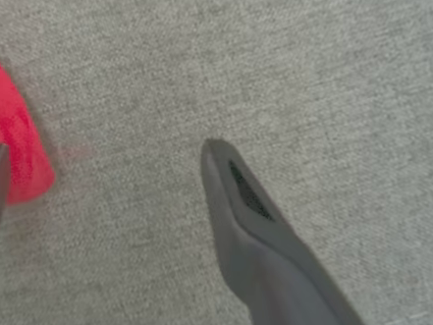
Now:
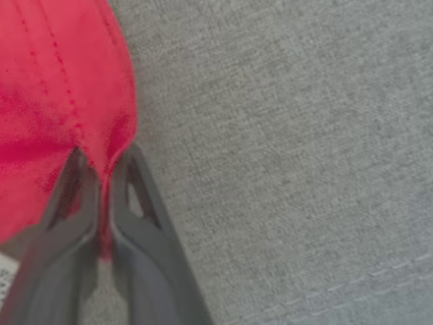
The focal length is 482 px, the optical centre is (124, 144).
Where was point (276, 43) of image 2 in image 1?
[423, 23]
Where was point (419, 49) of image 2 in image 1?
out of view
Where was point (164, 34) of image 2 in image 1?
[299, 2]
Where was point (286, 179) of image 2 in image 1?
[425, 174]
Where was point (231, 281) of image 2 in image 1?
[355, 286]
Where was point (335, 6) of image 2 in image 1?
out of view
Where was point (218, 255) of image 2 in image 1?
[343, 256]
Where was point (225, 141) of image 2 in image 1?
[360, 127]
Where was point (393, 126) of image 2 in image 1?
out of view
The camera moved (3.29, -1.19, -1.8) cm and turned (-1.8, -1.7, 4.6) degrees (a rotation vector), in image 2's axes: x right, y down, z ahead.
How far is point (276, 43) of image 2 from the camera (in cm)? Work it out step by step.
Same point in image 1: (423, 23)
Lens distortion: small
Without the rotation = (423, 23) rotated by (1.8, 1.7, -4.6) degrees = (434, -21)
Parallax in x = 434 - 276 = 158 px
Pixels from centre = 434 - 124 = 310 px
Depth = (focal length * move right - pixels from centre * move ahead) / parallax = (482 * 3.29 - 310 * (-1.8)) / 158 = (1585.78 - (-558)) / 158 = 2143.78 / 158 = 13.6 cm
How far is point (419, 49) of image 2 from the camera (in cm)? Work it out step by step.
Same point in image 1: out of view, so can't triangulate
Depth: about 12.9 cm
